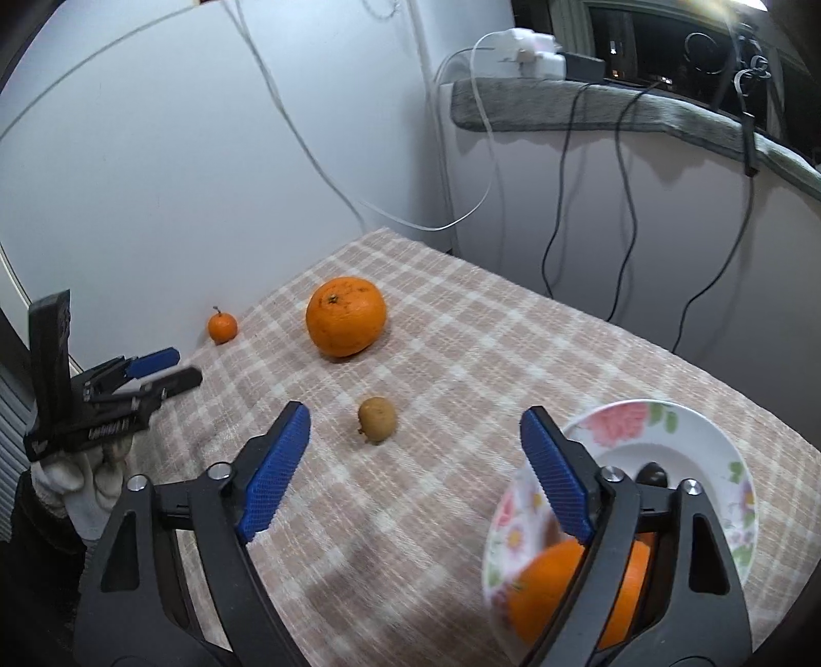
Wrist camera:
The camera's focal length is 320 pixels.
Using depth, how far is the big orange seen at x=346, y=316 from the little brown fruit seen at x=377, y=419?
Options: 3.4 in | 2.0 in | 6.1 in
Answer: 3.4 in
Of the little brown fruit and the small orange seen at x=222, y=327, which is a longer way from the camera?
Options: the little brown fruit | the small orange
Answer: the small orange
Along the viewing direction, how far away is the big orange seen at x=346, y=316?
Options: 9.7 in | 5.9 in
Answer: 9.7 in
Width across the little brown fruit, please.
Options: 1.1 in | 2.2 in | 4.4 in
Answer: 1.1 in
